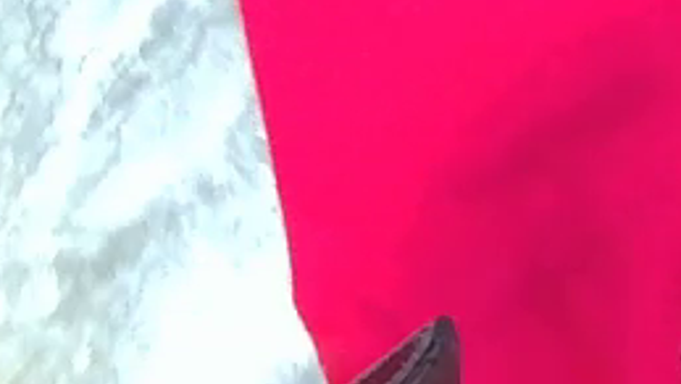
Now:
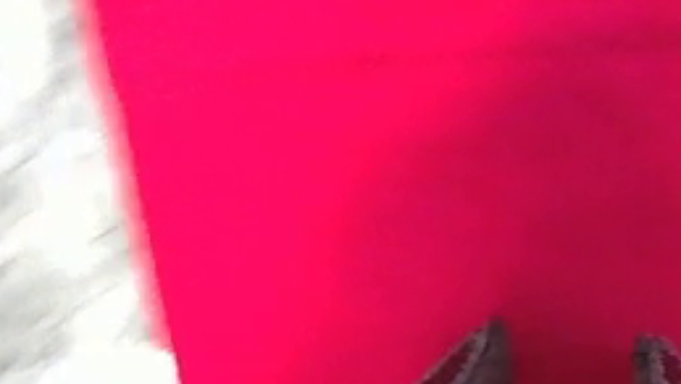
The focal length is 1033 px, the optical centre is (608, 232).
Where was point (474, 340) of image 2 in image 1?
on the gripper
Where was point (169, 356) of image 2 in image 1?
out of view
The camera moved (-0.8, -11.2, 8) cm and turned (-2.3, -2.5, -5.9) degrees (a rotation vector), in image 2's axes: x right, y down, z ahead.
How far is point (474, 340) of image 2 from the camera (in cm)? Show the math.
Match in image 1: it moves with the camera, so can't triangulate
Depth ≈ 13.8 cm
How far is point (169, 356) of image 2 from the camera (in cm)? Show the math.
Match in image 1: out of view, so can't triangulate
Depth ≈ 15.0 cm
